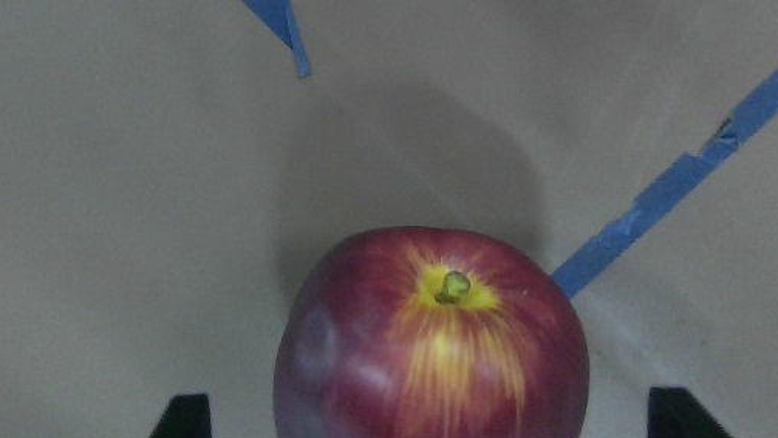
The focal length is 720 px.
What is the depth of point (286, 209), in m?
0.214
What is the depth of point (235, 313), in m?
0.221
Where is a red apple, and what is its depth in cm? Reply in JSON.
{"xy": [432, 366], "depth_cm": 15.5}
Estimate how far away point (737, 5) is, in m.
0.197
